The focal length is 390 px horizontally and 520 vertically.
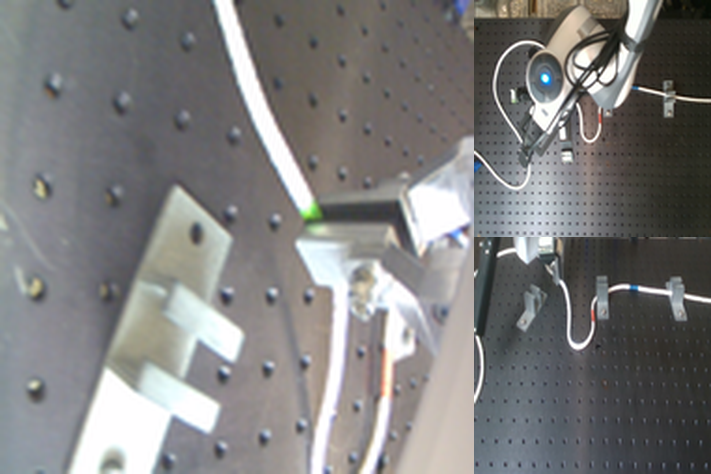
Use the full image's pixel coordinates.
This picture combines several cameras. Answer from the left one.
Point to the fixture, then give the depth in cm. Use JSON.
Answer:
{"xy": [175, 316], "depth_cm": 11.7}

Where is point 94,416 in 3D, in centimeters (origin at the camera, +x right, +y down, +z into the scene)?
(-4.8, 4.7, 12.4)

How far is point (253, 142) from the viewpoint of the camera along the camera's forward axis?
0.17 metres

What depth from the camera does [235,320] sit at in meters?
0.16

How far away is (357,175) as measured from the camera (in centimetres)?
22.0

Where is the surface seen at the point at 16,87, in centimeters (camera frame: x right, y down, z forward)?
(-7.1, -3.6, 11.1)

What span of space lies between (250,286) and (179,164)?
51mm

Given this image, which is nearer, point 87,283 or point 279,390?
point 87,283

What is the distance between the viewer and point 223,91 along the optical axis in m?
0.16

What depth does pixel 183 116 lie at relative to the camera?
0.488 feet

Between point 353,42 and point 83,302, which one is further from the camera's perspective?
point 353,42

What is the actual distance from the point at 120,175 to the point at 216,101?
4.9 cm

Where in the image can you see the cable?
(264, 120)

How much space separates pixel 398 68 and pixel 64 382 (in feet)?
0.84

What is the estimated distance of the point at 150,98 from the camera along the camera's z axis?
141 mm

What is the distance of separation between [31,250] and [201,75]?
0.277ft

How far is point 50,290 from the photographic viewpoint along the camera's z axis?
118 mm

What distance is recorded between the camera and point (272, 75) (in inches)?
7.06

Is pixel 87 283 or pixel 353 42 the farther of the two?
pixel 353 42
